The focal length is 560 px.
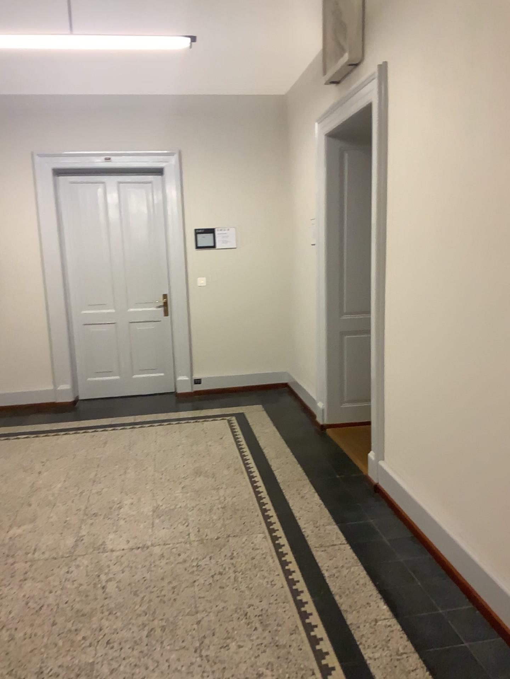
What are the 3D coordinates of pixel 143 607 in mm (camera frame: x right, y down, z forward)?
(-472, 1179, 2408)

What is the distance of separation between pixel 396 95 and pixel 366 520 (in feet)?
7.59

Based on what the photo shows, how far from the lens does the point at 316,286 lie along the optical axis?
15.2ft

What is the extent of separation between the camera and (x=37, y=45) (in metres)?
3.59

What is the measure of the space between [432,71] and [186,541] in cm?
262

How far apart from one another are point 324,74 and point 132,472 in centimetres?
324

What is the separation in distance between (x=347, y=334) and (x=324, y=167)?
1.33m

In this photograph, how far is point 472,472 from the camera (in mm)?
2412

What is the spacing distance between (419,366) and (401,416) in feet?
1.35

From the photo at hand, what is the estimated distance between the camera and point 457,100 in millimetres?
2439

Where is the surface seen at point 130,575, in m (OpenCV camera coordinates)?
(-0.58, 1.15, 2.64)

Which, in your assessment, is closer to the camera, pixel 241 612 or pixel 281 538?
pixel 241 612

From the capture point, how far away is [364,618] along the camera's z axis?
2293mm

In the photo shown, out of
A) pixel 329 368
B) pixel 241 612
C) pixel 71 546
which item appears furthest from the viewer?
pixel 329 368

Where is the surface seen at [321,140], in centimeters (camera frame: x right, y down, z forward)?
(51, -145, 427)

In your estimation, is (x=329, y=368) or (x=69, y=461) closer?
(x=69, y=461)

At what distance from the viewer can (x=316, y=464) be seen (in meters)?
3.88

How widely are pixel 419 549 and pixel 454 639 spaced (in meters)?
0.61

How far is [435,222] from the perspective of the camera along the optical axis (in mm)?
2672

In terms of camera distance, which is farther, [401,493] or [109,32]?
[109,32]

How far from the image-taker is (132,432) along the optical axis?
4688 mm

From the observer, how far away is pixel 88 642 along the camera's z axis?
221cm

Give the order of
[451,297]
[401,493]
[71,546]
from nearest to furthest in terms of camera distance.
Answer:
[451,297], [71,546], [401,493]
